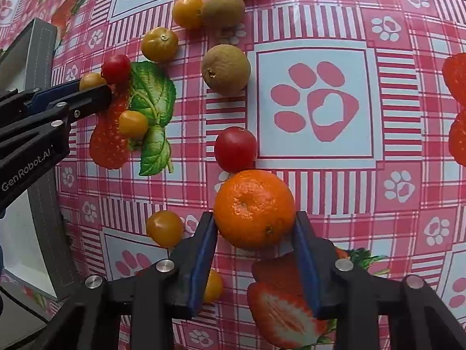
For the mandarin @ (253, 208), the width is 3.6 centimeters.
